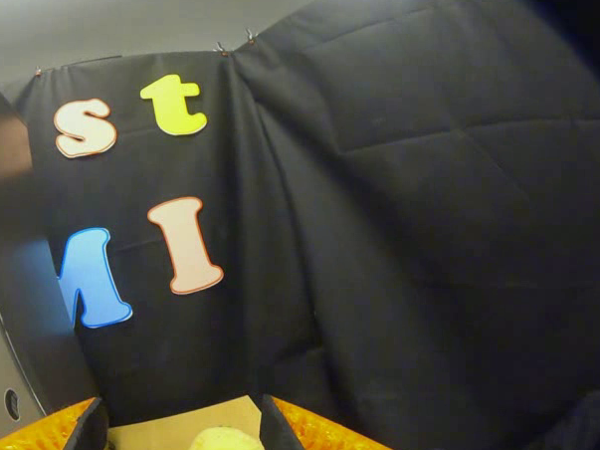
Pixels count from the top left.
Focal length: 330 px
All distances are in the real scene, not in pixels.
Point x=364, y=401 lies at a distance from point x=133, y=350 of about 67 cm.
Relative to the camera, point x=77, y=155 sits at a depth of 73 cm.
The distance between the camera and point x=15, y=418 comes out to 18 cm.
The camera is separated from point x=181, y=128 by 94 cm.
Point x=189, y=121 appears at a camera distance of 96 cm.
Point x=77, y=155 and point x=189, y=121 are 38 cm apart.
